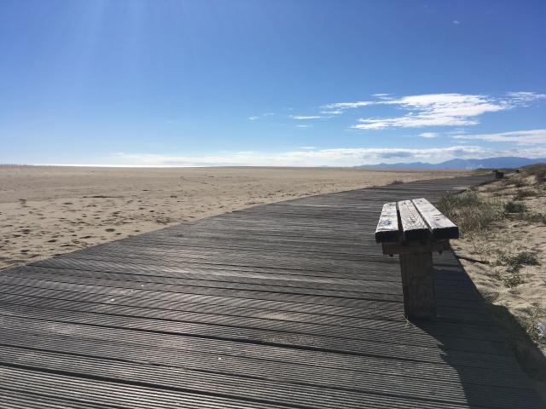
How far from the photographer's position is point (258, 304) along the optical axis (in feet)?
10.1

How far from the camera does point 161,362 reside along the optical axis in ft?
7.26

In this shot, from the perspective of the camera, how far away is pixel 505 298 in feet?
12.5

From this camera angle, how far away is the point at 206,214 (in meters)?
10.6

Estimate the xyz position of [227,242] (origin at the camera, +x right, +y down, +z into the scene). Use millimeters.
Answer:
(-593, 493, 5285)

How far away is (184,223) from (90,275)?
2967 mm

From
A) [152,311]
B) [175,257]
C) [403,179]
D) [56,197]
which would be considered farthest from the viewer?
[403,179]

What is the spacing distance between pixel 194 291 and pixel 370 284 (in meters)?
1.52

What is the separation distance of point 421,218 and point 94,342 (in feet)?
7.92

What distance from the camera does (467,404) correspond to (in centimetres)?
185

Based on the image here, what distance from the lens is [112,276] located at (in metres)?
3.81

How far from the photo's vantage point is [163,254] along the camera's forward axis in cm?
467

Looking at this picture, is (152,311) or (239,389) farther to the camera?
(152,311)

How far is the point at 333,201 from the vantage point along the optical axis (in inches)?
391

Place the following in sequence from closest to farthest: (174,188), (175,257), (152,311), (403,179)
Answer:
(152,311) < (175,257) < (174,188) < (403,179)

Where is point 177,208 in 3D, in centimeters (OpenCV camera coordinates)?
(-286, 11, 1210)

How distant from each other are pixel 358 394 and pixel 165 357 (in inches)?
41.6

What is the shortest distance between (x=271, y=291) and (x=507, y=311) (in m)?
2.01

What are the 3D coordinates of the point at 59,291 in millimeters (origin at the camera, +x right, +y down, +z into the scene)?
(-1766, 723, 3361)

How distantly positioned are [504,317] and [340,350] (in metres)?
1.77

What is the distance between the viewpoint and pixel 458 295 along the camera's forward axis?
3.24 meters

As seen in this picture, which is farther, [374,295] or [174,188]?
[174,188]

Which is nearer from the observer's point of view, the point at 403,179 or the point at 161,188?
the point at 161,188
